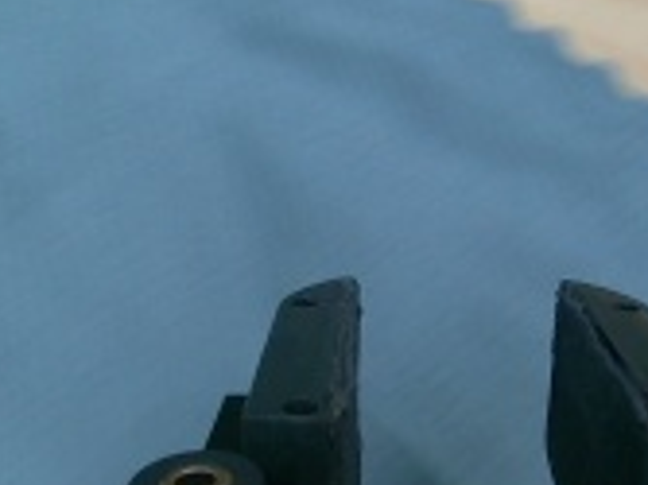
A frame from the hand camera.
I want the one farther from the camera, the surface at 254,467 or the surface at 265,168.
My answer is the surface at 265,168.
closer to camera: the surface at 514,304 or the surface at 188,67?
The surface at 514,304, by the look of it.
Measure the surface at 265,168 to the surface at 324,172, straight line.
About 1.1 cm apart.
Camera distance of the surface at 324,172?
16.0 cm or so.
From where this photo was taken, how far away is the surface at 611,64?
I'd estimate 18.0 cm.
